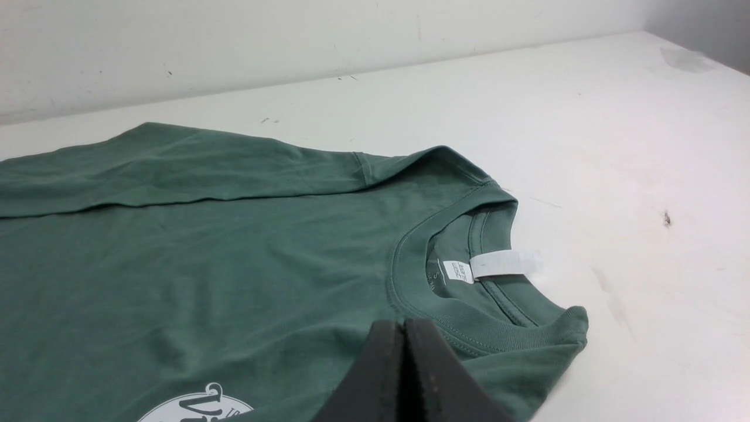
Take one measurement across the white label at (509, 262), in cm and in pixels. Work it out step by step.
Actual span: about 4.9 cm
Edge pixels: (470, 267), (541, 259)
Apparent span = sqrt((541 - 470)^2 + (267 - 259)^2) = 71 px
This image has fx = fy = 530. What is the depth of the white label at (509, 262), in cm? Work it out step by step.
Depth = focal length * actual span / apparent span = 530 * 4.9 / 71 = 36.6 cm
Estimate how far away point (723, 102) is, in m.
0.524
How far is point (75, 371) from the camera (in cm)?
31.9
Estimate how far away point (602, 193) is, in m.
0.423
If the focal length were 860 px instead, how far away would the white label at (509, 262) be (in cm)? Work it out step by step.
Depth = focal length * actual span / apparent span = 860 * 4.9 / 71 = 59.4 cm
